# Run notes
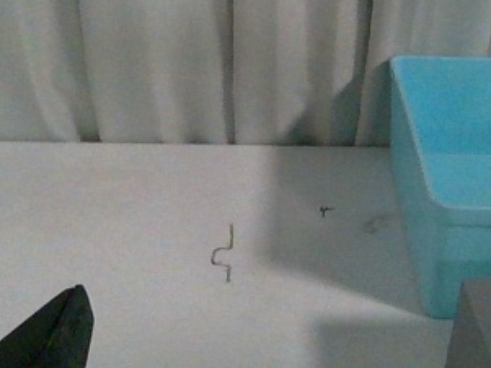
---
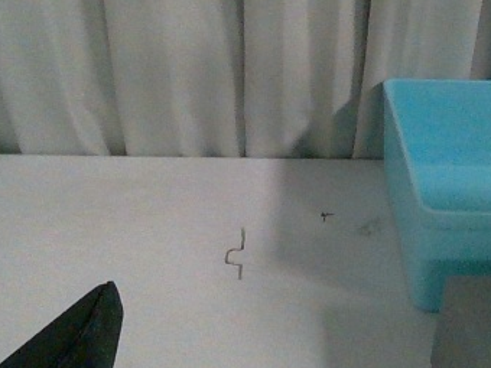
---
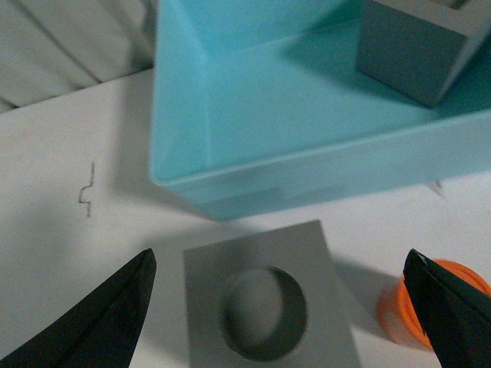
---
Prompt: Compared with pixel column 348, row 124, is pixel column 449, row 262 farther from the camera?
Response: No

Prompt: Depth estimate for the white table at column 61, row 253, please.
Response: About 31.9cm

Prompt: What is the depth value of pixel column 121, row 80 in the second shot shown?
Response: About 60.3cm

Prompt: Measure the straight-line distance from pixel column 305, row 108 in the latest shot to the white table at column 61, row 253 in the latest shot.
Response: About 29.7cm

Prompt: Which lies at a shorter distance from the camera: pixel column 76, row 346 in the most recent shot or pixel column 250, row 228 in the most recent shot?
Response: Pixel column 76, row 346 in the most recent shot

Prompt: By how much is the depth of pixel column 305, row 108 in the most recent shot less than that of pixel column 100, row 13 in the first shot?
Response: 25.3cm

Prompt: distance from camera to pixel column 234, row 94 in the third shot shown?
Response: About 34.9cm

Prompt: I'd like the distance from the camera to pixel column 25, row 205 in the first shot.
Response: About 57.6cm

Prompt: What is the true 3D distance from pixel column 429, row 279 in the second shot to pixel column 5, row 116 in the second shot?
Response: About 48.5cm

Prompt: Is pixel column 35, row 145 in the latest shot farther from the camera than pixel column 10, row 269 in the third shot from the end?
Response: No

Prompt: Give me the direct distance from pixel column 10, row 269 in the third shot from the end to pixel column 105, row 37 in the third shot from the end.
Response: About 21.7cm

